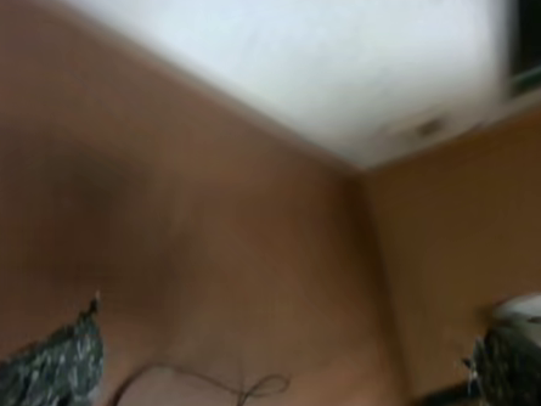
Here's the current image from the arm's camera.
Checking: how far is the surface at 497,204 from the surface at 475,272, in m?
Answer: The distance is about 0.162m.
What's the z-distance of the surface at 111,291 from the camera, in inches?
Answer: Looks like 13.5in.
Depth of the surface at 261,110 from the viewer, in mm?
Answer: It's about 651mm away.
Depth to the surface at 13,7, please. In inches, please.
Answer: 13.7in from the camera.
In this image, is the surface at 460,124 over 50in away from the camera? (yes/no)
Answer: No.
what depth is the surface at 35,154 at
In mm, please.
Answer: 325mm, roughly.
